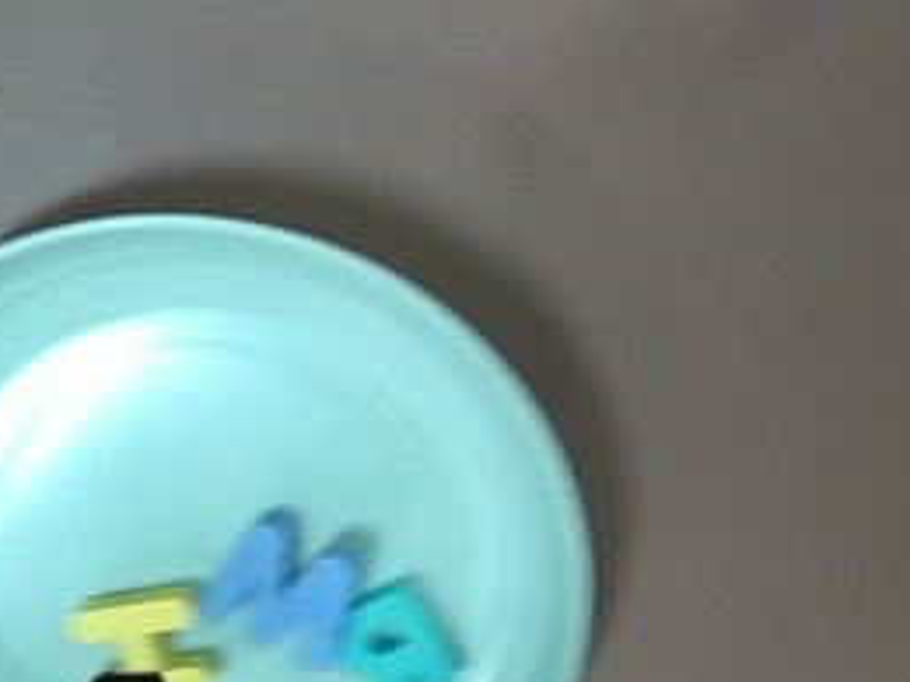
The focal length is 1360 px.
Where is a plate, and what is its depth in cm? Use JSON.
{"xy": [215, 417], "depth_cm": 35.1}
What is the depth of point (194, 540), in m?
0.358
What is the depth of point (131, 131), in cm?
33.6
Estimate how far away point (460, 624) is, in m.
0.367
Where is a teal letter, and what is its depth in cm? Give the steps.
Location: (393, 641)
Edges: (361, 669), (436, 624)
Size in pixels = sqrt((436 - 361)^2 + (669 - 624)^2) = 87 px
Physical size ≈ 2.4 cm
Depth = focal length * physical size / size in pixels = 1360 * 2.4 / 87 = 37.5 cm
